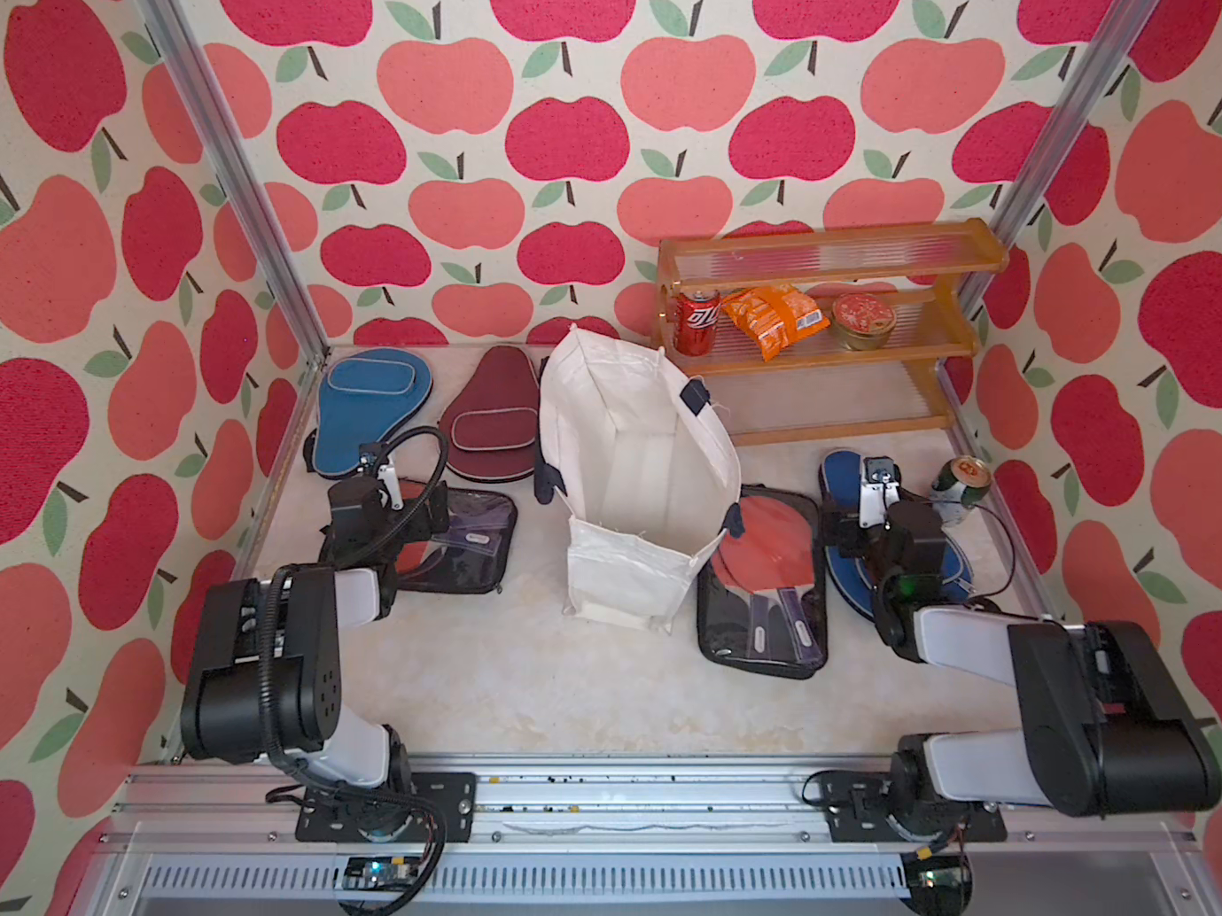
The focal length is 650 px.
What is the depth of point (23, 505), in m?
0.62
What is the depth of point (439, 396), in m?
1.16
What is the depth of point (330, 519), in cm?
72.9
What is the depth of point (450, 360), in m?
1.22
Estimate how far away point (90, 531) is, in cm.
71.3
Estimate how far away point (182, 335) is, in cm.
87.0
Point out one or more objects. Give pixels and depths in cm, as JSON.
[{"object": "maroon paddle case", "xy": [492, 417], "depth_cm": 106.7}]
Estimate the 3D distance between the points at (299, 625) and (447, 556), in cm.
47.3
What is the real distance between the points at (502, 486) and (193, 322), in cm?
49.2
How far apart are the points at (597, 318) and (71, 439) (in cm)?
80.3
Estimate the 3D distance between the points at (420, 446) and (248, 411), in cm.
27.5
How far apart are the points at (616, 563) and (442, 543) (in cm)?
29.9
